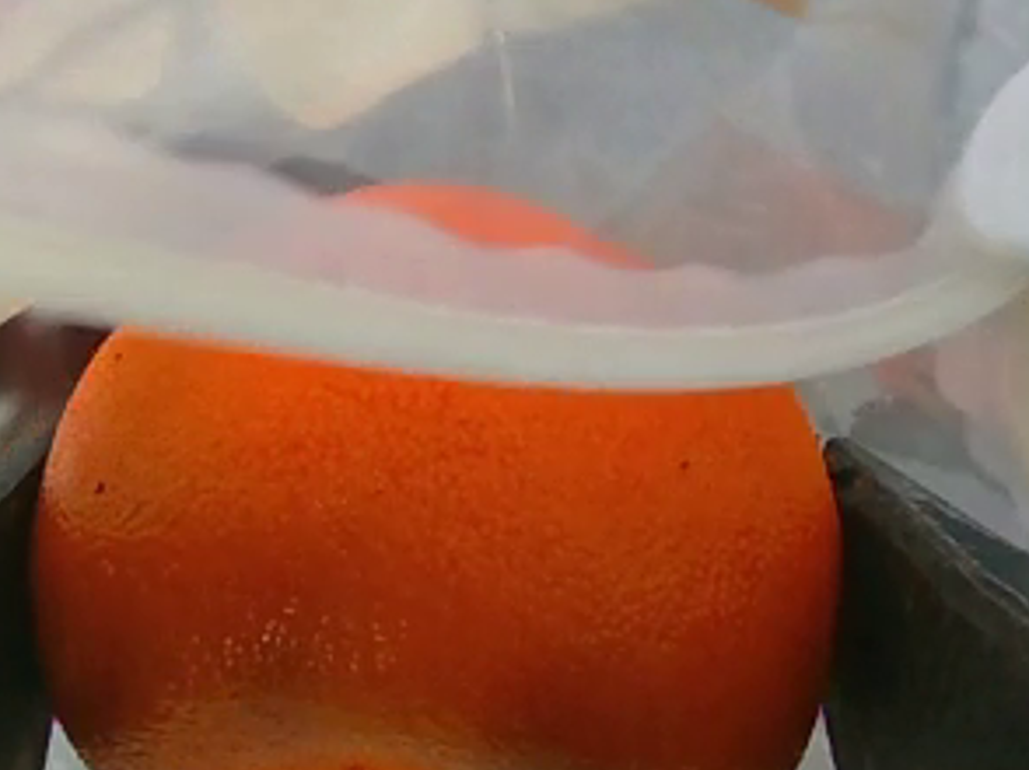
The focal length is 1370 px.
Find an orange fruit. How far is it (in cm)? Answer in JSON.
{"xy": [432, 656], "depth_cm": 10.8}
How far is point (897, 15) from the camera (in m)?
0.27
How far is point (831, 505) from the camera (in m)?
0.12
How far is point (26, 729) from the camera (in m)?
0.12
